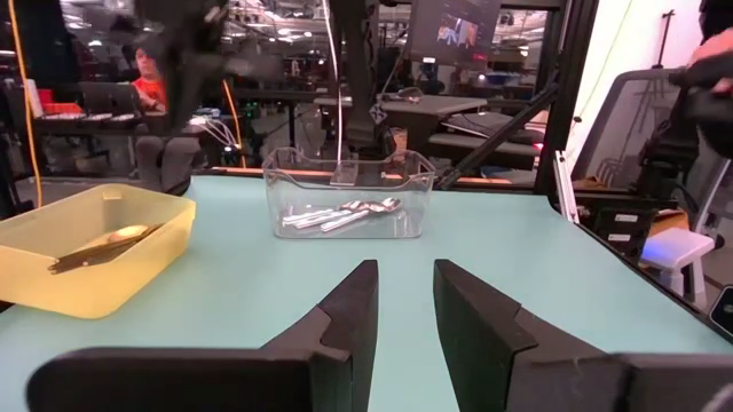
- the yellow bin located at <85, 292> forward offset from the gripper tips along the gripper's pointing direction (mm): 193
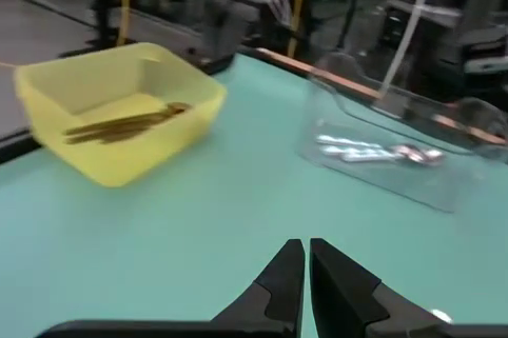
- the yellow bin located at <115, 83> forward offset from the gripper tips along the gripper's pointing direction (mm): 339
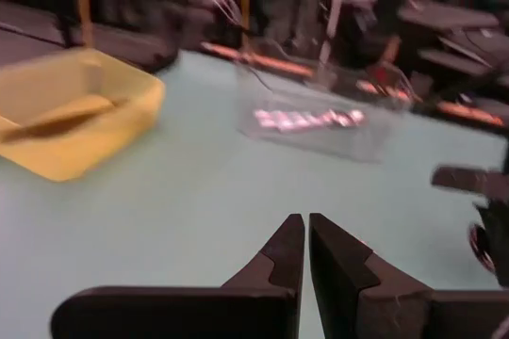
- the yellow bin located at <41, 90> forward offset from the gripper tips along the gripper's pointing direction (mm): 295
